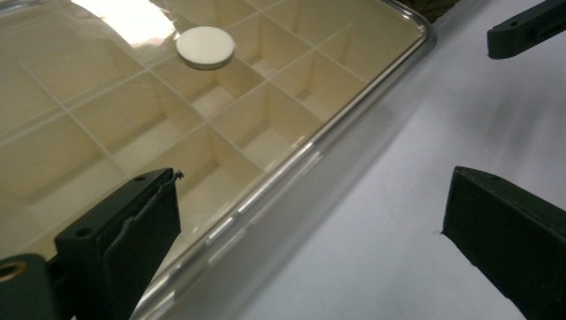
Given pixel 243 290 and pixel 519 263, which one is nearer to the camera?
pixel 519 263

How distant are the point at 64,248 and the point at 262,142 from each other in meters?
0.19

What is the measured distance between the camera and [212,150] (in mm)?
212

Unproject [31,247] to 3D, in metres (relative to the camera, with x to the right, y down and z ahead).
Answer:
(-0.119, 0.041, 0.136)

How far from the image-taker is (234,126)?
0.22m

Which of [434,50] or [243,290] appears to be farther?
[434,50]

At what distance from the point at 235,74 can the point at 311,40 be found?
11.6 cm

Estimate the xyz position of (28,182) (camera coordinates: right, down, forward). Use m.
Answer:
(-0.166, 0.014, 0.187)

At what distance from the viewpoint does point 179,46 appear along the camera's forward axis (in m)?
0.18

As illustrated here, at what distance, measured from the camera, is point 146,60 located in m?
0.27

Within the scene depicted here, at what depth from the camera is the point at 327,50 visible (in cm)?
26.1

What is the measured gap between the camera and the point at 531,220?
0.208 ft

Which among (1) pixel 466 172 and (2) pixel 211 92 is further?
(2) pixel 211 92

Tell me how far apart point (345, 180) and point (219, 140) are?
0.11 m

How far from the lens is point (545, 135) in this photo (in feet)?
0.95

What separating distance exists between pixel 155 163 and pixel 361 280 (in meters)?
0.15

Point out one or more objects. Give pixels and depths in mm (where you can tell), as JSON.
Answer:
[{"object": "clear lid", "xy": [100, 100]}, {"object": "bare white mat", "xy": [415, 134], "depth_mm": 270}]

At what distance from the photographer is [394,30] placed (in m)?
0.24
